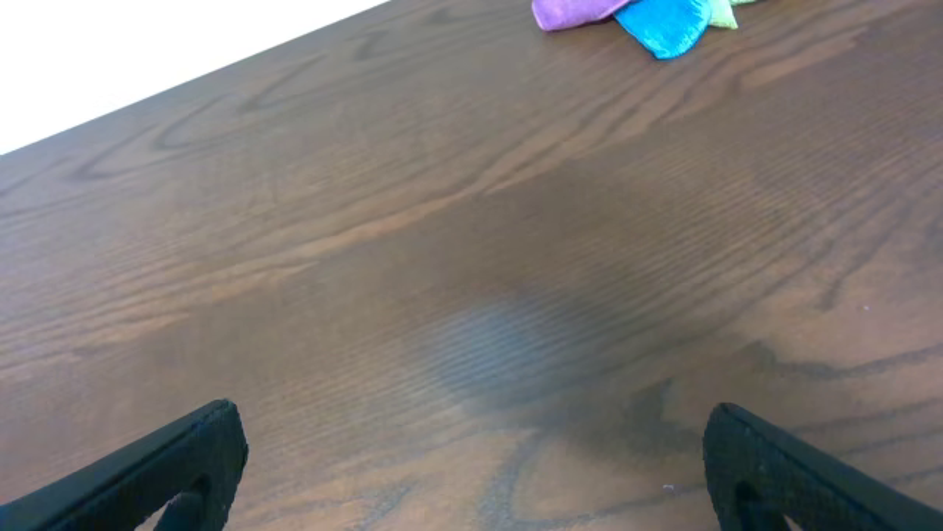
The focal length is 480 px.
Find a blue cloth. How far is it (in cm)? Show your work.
Pixel: (666, 22)
Endpoints: (626, 29), (703, 29)
Size in pixels = 703 - 626 = 77 px
True size ≈ 6.5 cm
Depth = focal length · true size / size in pixels = 480 · 6.5 / 77 = 40.5 cm
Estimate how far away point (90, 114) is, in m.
0.576
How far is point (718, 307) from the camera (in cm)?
29.0
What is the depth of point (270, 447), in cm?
29.9
